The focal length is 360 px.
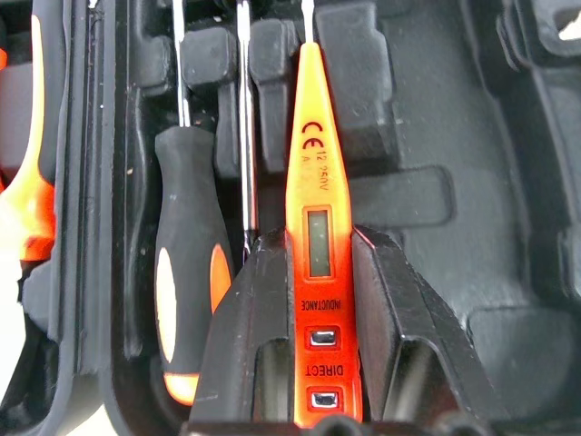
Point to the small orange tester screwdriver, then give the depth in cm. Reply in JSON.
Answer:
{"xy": [318, 182], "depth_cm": 9.6}

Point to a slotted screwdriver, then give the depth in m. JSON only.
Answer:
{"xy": [186, 273], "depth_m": 0.103}

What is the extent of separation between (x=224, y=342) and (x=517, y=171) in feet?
0.314

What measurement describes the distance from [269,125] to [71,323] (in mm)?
82

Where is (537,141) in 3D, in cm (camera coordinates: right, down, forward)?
(6.8, -2.2, 9.9)

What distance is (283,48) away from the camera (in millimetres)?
111

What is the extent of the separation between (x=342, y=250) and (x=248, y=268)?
0.088ft

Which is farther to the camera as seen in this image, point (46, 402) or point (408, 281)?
point (46, 402)

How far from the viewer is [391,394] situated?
0.064m

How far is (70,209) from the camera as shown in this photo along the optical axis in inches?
4.38

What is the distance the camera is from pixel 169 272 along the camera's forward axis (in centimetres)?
10.4

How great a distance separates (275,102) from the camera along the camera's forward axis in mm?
111

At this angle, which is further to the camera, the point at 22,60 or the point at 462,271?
the point at 22,60

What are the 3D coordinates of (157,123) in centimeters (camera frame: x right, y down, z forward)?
(-4.5, -3.2, 12.1)

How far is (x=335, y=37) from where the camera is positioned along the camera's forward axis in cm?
10.7

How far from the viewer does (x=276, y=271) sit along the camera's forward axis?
7.6cm

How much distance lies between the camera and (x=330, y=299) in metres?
0.090

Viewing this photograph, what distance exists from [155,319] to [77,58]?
0.297ft

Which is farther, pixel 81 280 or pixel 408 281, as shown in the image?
pixel 81 280
